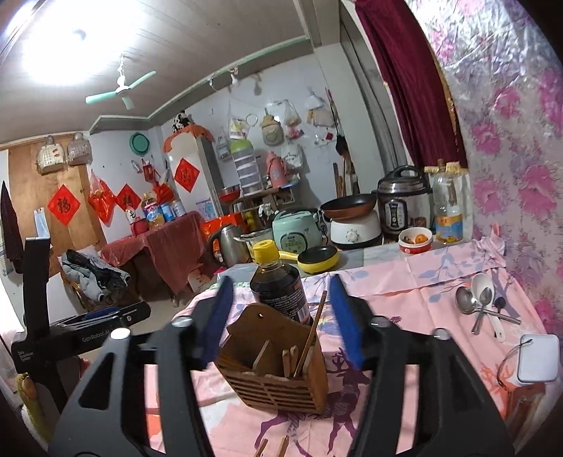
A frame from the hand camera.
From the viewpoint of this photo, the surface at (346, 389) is 0.3 meters away.
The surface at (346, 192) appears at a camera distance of 2.3 meters.
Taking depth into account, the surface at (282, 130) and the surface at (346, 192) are 1.0 meters apart.
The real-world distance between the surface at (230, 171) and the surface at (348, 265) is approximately 2.3 meters.
